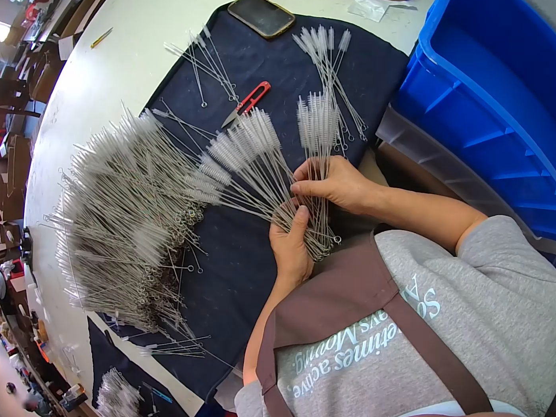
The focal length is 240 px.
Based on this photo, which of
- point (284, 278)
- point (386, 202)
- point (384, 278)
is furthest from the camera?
point (284, 278)

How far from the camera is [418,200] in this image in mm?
291

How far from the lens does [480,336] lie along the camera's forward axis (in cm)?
11.6

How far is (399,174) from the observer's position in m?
0.926

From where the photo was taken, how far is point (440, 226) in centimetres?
28.8

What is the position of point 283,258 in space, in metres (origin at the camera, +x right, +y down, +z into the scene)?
(0.007, 0.072, 0.349)

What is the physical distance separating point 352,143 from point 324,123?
5.9 cm

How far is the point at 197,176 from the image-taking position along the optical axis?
35.2 centimetres

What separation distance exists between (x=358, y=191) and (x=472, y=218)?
7.07 inches

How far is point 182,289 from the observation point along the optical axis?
1.578 ft

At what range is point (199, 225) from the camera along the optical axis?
0.464 meters

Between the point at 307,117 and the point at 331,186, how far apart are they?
0.095 meters

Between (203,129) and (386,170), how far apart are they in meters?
0.779

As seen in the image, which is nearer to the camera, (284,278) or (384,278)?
(384,278)

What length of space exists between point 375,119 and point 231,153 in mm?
257

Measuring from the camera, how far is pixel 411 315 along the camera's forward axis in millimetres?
176

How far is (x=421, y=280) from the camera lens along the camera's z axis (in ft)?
0.629

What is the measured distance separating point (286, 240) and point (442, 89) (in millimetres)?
341

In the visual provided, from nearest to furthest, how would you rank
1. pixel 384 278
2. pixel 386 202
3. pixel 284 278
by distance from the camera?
pixel 384 278, pixel 386 202, pixel 284 278

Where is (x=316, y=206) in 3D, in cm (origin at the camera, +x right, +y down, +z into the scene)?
(5.7, -0.3, 35.6)

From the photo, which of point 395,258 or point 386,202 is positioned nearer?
point 395,258

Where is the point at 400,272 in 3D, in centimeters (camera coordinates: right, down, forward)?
(12.2, 6.5, 21.7)

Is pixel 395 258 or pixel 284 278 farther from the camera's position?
pixel 284 278
